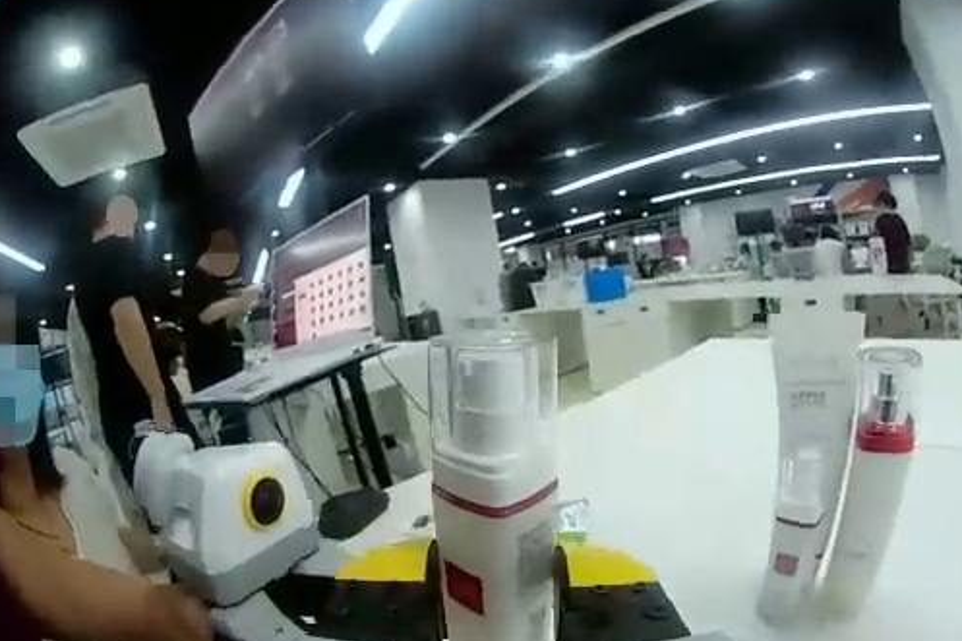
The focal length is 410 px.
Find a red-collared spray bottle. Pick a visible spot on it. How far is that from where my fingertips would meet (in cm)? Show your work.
Where the fingertips would meet: at (531, 534), depth ≈ 12.8 cm
Red-collared spray bottle: at (492, 376), depth ≈ 9.4 cm
Ahead = object depth - fingertip depth = 9.4 - 12.8 = -3.4 cm
Right of the fingertips ≈ -1.2 cm
Down from the fingertips ≈ -5.3 cm
Straight-line distance = sqrt(ahead^2 + right^2 + down^2) = sqrt((-3.4)^2 + (-1.2)^2 + (-5.3)^2) = 6.4 cm
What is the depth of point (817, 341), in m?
0.172
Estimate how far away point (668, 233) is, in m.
4.893
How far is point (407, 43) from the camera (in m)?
2.182
